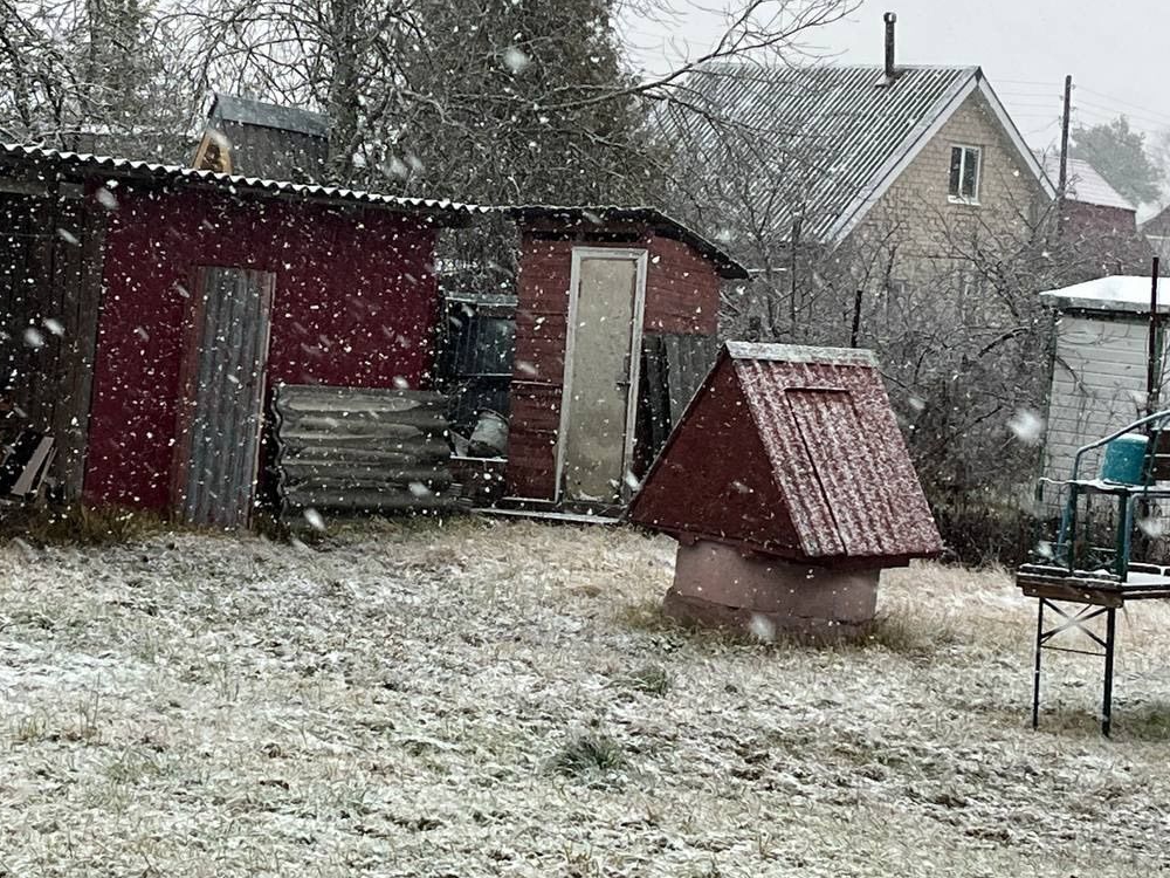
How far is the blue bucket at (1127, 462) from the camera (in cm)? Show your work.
Opposite edges: (1125, 433), (1125, 485)
Real size ~ 27.5 cm
Apparent size = 485 - 433 = 52 px
Focal length ~ 1600 px
Depth = focal length * real size / apparent size = 1600 * 27.5 / 52 = 846.2 cm
